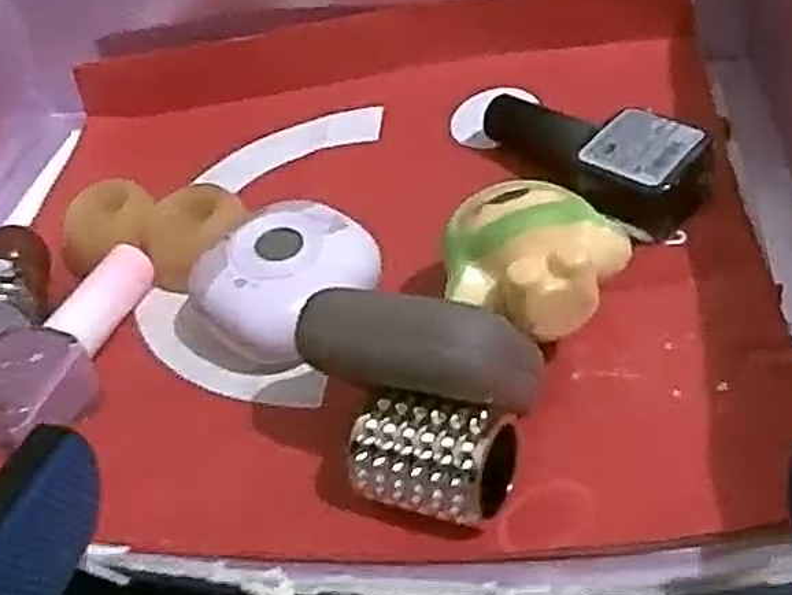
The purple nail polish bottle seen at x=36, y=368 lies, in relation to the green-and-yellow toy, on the left side of it in the image.
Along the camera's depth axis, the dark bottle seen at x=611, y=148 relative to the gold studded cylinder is farther.
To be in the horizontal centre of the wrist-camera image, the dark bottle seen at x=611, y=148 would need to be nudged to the left.
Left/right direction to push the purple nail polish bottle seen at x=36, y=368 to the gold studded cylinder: right.
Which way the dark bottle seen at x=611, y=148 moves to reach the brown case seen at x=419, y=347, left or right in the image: left.
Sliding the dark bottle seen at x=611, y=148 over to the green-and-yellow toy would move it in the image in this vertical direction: down.
